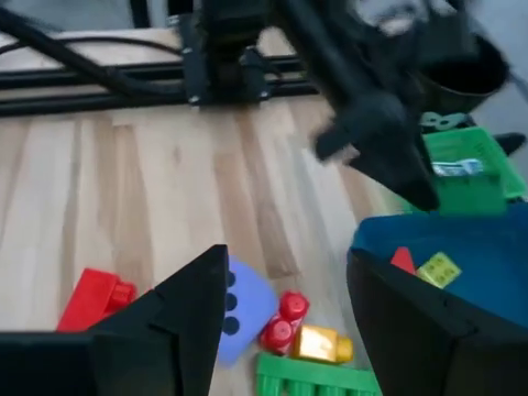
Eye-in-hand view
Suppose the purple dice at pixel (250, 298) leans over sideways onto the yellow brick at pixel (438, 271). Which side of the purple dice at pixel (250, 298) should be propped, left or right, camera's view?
right
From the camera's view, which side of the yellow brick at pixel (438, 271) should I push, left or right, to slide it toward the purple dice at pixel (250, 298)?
right
